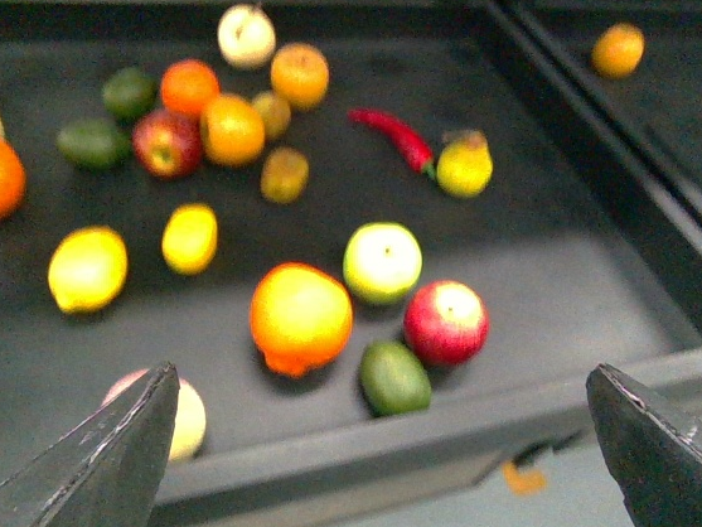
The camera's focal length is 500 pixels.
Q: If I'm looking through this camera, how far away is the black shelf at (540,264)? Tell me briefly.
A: Maybe 633 millimetres.
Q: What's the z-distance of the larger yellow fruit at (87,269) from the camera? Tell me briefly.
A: About 464 millimetres from the camera.
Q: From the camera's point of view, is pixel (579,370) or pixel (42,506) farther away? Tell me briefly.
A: Probably pixel (579,370).
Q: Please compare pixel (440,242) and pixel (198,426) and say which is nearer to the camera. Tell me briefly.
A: Looks like pixel (198,426).
